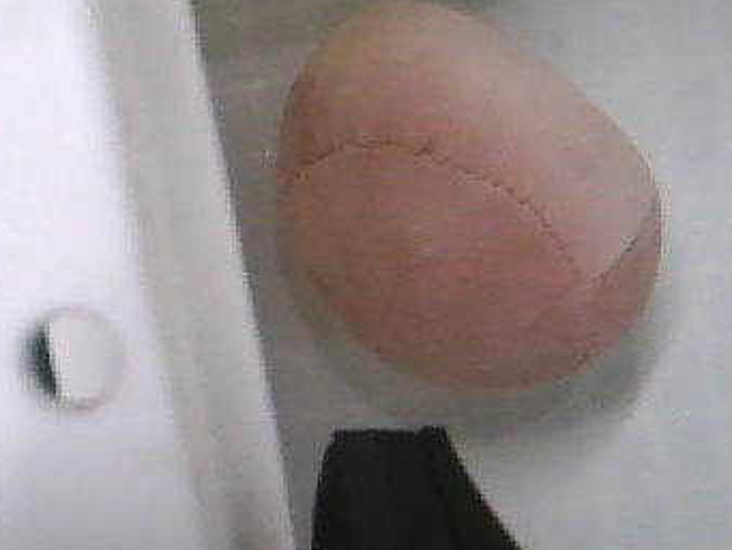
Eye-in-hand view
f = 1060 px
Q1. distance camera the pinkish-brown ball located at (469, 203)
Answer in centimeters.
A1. approx. 20.9 cm

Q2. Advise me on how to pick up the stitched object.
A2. Grip it gently but firmly around its middle, since it looks soft and may change shape when squeezed.

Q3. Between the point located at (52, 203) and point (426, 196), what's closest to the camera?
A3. the point located at (52, 203)

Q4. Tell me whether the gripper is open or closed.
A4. Can't tell from this view

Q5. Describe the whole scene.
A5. A pinkish, rounded ball with stitched seams rests on a pale, smooth surface. To the left is a white panel or edge with a round hole in it. A black piece, probably part of the gripper, pokes in from the bottom.

